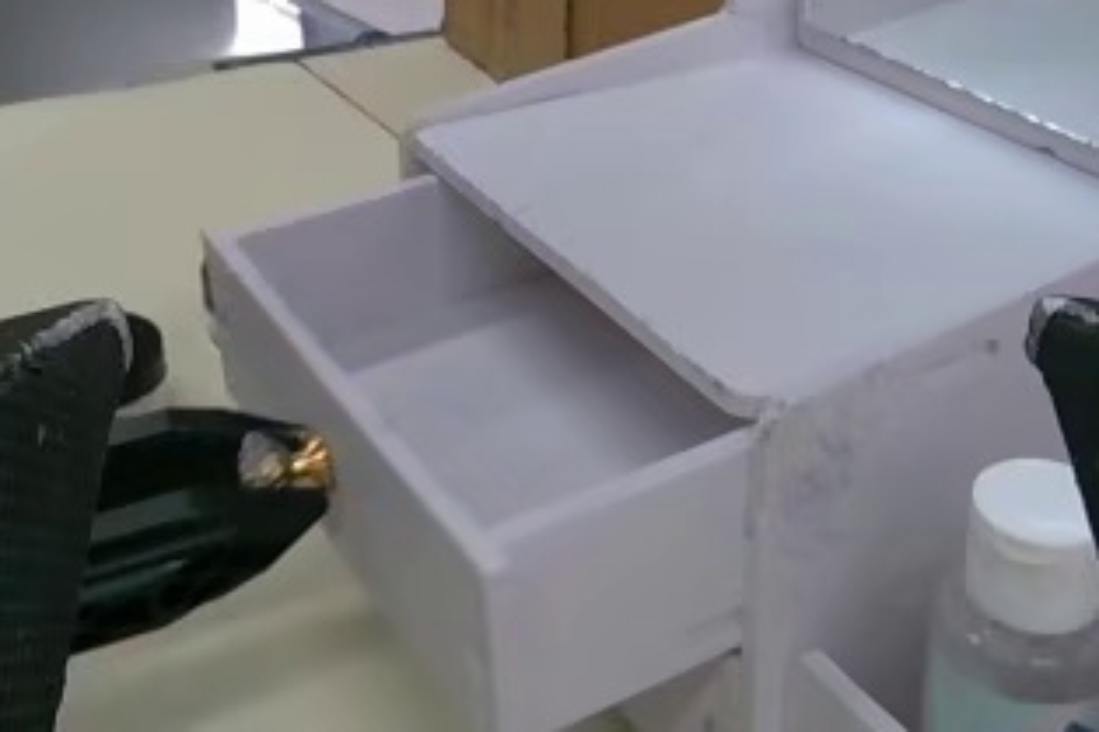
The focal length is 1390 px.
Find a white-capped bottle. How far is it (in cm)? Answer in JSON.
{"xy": [1027, 716], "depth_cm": 23.0}
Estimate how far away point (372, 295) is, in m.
0.358
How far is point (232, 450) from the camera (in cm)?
28.0
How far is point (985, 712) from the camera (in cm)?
23.5
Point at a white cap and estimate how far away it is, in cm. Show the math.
Pixel: (1034, 569)
Opposite edges: (1006, 465), (1046, 636)
Size in the image = √((1046 − 1006)² + (636 − 465)²) = 176 px
Physical size ≈ 2.8 cm
Distance = focal length × physical size ÷ size in the image = 1390 × 2.8 ÷ 176 = 22.1 cm
